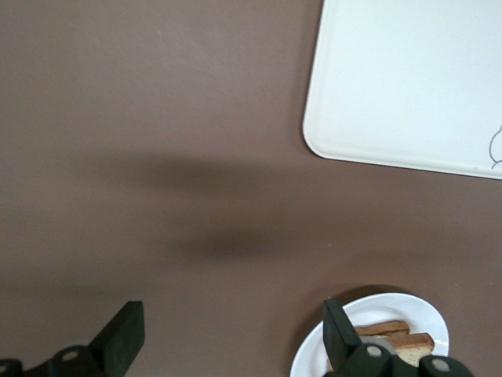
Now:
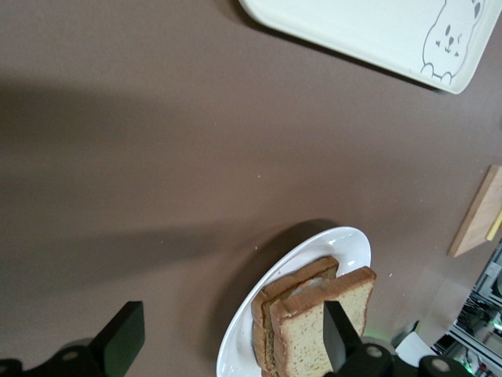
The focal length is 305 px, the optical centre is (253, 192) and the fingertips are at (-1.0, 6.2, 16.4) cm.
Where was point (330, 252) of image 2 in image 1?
[403, 318]
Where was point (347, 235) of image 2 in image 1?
[416, 304]
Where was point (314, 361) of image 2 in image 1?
out of view
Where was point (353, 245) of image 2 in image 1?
[424, 315]
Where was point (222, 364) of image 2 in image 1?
[295, 374]
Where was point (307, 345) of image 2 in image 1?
out of view
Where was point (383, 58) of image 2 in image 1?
[441, 164]
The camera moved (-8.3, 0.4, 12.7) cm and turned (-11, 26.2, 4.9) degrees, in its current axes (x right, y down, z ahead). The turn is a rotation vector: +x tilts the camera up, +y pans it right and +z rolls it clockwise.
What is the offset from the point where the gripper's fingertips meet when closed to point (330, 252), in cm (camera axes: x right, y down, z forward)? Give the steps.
Same point in image 1: (403, 318)
Lens distortion: small
With the camera's turn undone = (403, 318) rotated by (11, -26.2, -4.9) degrees = (255, 238)
Parallax in x = 255 - 330 = -75 px
Pixels from centre = 255 - 253 = 2 px
Depth = (focal length * move right - pixels from centre * move ahead) / parallax = (305 * (-8.3) - 2 * 12.7) / (-75) = (-2531.5 - 25.4) / (-75) = -2556.9 / (-75) = 34.1 cm
Right of the camera = (x - centre x) * depth / focal length = (330 - 253) * 34.1 / 305 = 8.6 cm
Down from the camera = (y - centre y) * depth / focal length = (252 - 192) * 34.1 / 305 = 6.7 cm
Offset = (right, down, depth) - fingertips = (8.6, 6.7, 34.1) - (-1.0, 6.2, 16.4) = (9.6, 0.5, 17.7) cm
If I closed now, would that point be between the fingertips? no
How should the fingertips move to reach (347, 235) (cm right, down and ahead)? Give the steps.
Same point in image 1: (416, 304)
Lens distortion: small
With the camera's turn undone = (416, 304) rotated by (11, -26.2, -4.9) degrees = (265, 225)
Parallax in x = 265 - 347 = -82 px
Pixels from centre = 265 - 253 = 12 px
Depth = (focal length * move right - pixels from centre * move ahead) / parallax = (305 * (-8.3) - 12 * 12.7) / (-82) = (-2531.5 - 152.4) / (-82) = -2683.9 / (-82) = 32.7 cm
Right of the camera = (x - centre x) * depth / focal length = (347 - 253) * 32.7 / 305 = 10.1 cm
Down from the camera = (y - centre y) * depth / focal length = (235 - 192) * 32.7 / 305 = 4.6 cm
Offset = (right, down, depth) - fingertips = (10.1, 4.6, 32.7) - (-1.0, 6.2, 16.4) = (11.1, -1.6, 16.3) cm
If I closed now, would that point be between the fingertips? no
